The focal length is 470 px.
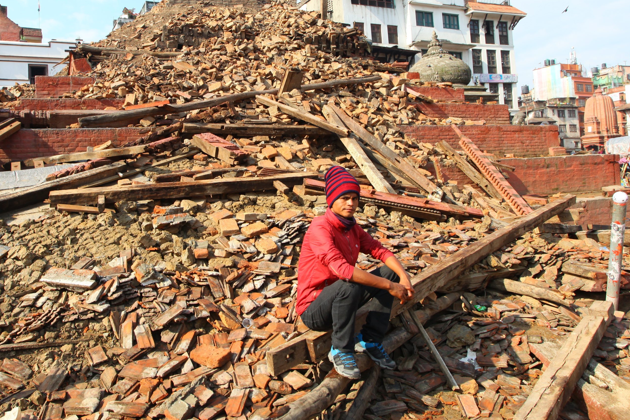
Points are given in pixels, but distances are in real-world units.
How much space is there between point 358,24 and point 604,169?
29.7m

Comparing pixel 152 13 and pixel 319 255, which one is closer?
pixel 319 255

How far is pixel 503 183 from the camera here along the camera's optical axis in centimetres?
929

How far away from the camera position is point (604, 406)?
11.6 ft

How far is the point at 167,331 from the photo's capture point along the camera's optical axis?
3.83 metres

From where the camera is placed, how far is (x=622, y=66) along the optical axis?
8032 centimetres

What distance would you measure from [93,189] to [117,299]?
2074mm

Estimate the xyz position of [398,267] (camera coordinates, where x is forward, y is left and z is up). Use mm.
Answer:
(3555, -596, -410)

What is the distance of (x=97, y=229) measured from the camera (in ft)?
16.1

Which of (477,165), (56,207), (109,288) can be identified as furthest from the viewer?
(477,165)

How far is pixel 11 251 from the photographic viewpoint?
14.6ft

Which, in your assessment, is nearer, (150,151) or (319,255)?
(319,255)

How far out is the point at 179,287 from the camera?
169 inches

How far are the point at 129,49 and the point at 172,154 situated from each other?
29.9 ft

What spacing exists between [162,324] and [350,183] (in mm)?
1916

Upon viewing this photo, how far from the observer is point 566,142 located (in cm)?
4627

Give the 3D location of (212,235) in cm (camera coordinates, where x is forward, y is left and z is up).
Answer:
(524, 116, -28)

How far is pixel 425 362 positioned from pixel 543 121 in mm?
26757

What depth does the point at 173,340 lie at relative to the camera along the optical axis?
3.78m

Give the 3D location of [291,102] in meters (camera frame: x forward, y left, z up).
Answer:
(10.07, 0.54, 2.35)

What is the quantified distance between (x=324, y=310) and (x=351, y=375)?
455 millimetres

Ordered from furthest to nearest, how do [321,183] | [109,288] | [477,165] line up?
[477,165], [321,183], [109,288]

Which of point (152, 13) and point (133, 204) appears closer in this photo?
point (133, 204)
